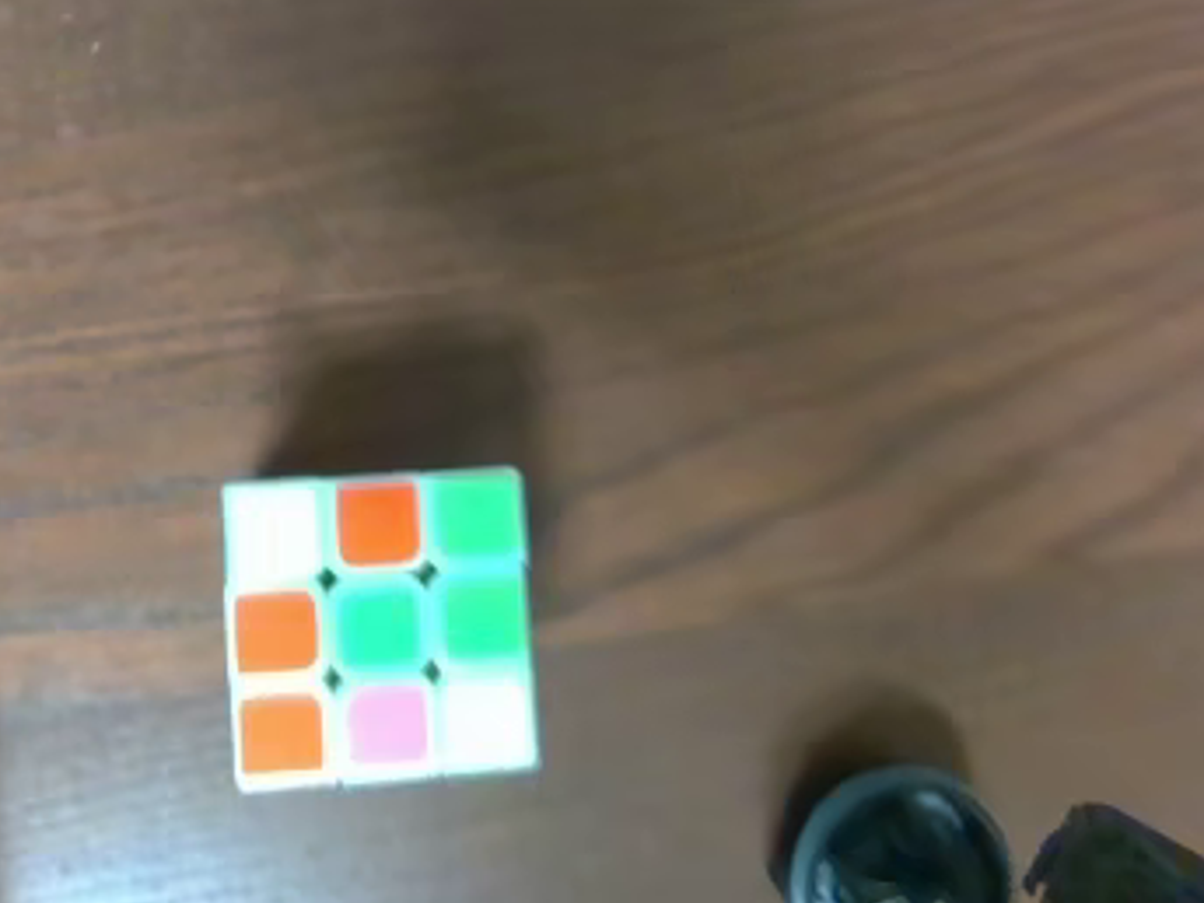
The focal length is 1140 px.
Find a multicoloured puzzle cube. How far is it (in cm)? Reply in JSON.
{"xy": [376, 561], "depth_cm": 21.2}
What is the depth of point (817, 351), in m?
0.282
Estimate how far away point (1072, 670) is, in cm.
28.5
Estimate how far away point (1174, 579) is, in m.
0.289
